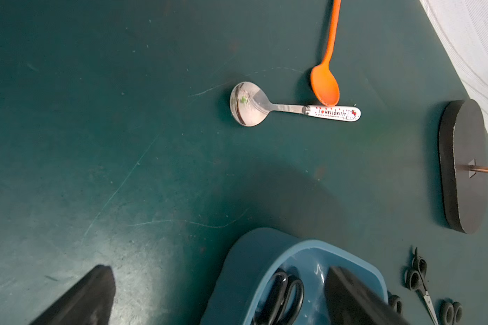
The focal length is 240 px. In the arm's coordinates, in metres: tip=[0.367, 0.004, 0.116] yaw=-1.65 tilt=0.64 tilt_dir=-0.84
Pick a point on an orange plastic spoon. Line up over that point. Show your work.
Orange plastic spoon: pixel (323, 81)
Going straight down, the gripper lands at: (162, 213)
Gap right in the image ≈ 0.167 m
Gap up in the image ≈ 0.112 m
Image right, in the arm's axes = (cos(yaw), sin(yaw)) = (cos(-1.65), sin(-1.65)) = (-0.079, -0.997)
Image up, in the arm's axes = (-sin(yaw), cos(yaw)) = (0.997, -0.079)
Move = gap right × image right + gap up × image up = 0.167 × (-0.079, -0.997) + 0.112 × (0.997, -0.079) = (0.098, -0.175) m
New position = tip + move = (0.367, 0.004) + (0.098, -0.175) = (0.465, -0.171) m
Distance to move = √(0.098² + (-0.175)²) = 0.201 m
Lined up before the move (within 0.02 m)? 0.201 ≥ 0.02, so no
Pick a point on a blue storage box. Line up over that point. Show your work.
Blue storage box: pixel (267, 249)
Going straight down, the gripper lands at: (162, 213)
Gap right in the image ≈ 0.065 m
Gap up in the image ≈ -0.022 m
Image right, in the arm's axes = (cos(yaw), sin(yaw)) = (cos(-1.65), sin(-1.65)) = (-0.079, -0.997)
Image up, in the arm's axes = (-sin(yaw), cos(yaw)) = (0.997, -0.079)
Move = gap right × image right + gap up × image up = 0.065 × (-0.079, -0.997) + (-0.022) × (0.997, -0.079) = (-0.027, -0.063) m
New position = tip + move = (0.367, 0.004) + (-0.027, -0.063) = (0.340, -0.059) m
Distance to move = √((-0.027)² + (-0.063)²) = 0.069 m
Lined up before the move (within 0.02 m)? 0.069 ≥ 0.02, so no
